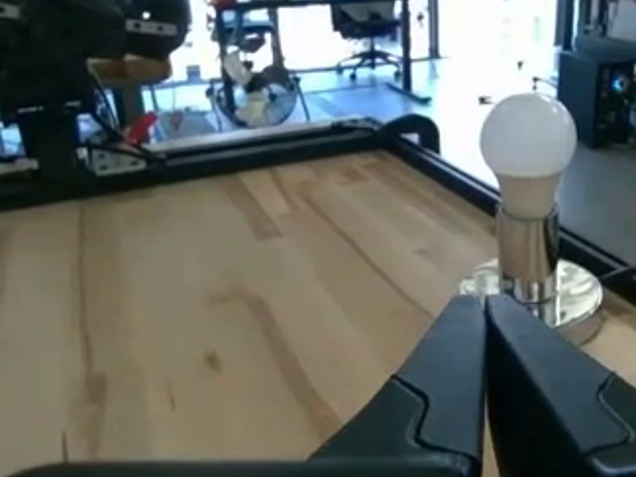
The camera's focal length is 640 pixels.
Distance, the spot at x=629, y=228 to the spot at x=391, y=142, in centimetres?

195.1 centimetres.

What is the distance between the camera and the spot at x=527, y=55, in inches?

178.2 inches.

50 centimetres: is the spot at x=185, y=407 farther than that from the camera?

No.

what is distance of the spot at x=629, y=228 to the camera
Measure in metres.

2.378 metres.

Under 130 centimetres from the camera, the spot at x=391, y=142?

Yes.

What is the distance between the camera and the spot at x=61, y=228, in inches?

25.7 inches.

